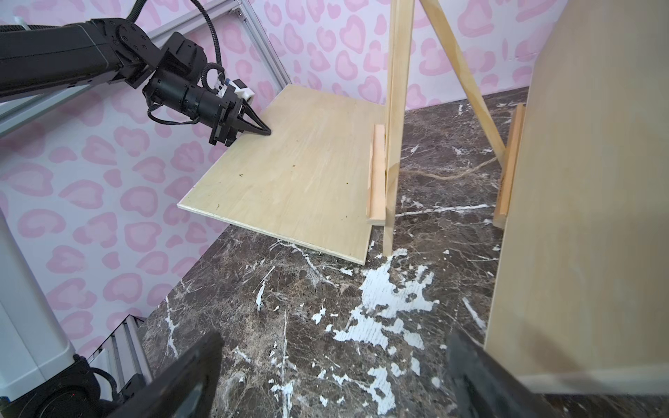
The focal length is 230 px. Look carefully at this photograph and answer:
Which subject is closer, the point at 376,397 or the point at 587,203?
the point at 587,203

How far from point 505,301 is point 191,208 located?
39.4 centimetres

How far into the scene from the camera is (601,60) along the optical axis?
0.160m

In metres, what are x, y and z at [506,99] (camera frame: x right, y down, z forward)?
(0.325, -0.192, 0.435)

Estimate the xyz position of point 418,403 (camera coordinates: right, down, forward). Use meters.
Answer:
(0.078, 0.162, 0.210)

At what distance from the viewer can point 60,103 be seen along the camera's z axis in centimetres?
43.7

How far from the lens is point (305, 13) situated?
1.974 feet

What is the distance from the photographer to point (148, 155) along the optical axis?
22.21 inches

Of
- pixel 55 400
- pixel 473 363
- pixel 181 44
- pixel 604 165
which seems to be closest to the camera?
pixel 473 363

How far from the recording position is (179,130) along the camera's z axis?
60.4cm

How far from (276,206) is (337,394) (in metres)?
0.249

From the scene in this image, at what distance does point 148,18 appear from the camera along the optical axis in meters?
0.537

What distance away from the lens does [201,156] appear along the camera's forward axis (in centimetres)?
64.7

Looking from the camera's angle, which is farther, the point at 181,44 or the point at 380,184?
the point at 181,44

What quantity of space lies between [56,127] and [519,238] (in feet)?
2.490

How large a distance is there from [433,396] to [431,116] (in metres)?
0.483

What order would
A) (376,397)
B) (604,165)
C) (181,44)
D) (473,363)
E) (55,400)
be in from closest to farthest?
1. (473,363)
2. (604,165)
3. (376,397)
4. (55,400)
5. (181,44)

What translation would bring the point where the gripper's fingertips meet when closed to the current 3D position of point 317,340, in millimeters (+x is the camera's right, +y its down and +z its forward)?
(-19, 103, 201)

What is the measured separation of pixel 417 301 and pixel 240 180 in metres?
0.324

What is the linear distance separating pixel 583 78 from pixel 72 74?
1.759 feet

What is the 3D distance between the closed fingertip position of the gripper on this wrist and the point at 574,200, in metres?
0.150

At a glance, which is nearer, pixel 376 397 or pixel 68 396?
pixel 376 397

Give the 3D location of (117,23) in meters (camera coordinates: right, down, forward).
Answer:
(-0.306, -0.249, 0.334)

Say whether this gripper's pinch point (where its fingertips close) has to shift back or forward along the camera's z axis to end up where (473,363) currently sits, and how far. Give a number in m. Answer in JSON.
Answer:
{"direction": "back", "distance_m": 0.019}

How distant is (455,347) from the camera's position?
8.8 centimetres

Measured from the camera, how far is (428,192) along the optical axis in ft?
1.226

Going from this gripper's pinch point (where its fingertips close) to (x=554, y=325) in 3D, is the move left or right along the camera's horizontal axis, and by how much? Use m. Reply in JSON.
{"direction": "right", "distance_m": 0.102}
